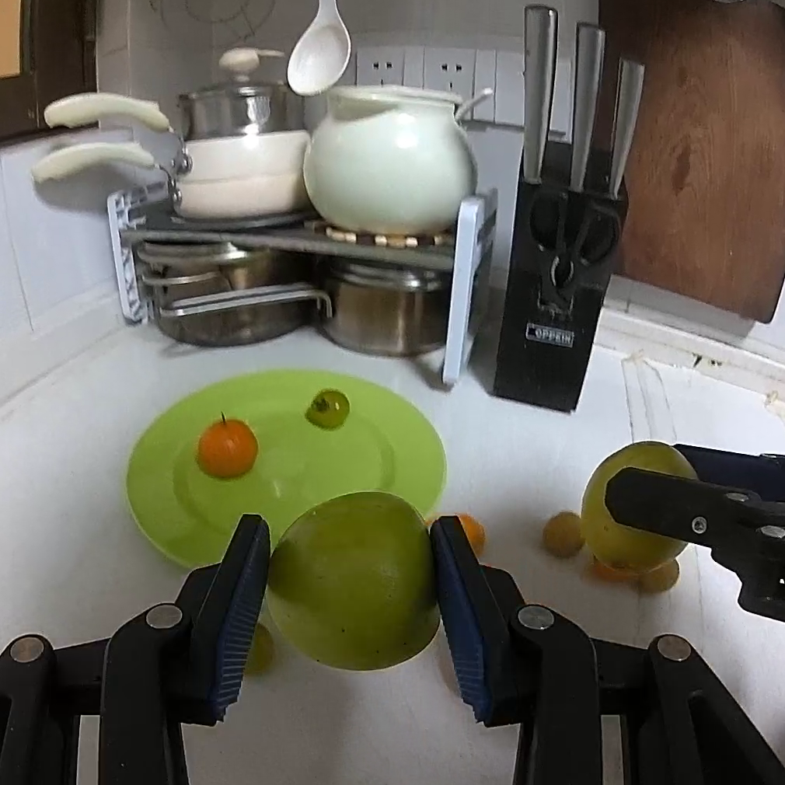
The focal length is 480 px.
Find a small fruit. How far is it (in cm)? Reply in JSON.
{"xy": [227, 451], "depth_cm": 31.1}
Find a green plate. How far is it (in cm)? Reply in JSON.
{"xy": [386, 448], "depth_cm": 34.9}
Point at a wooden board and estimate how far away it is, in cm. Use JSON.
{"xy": [719, 153], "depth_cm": 34.1}
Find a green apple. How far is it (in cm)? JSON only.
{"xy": [352, 584], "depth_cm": 10.3}
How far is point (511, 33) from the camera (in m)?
0.392
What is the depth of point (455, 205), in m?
0.370
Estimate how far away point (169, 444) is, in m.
0.340
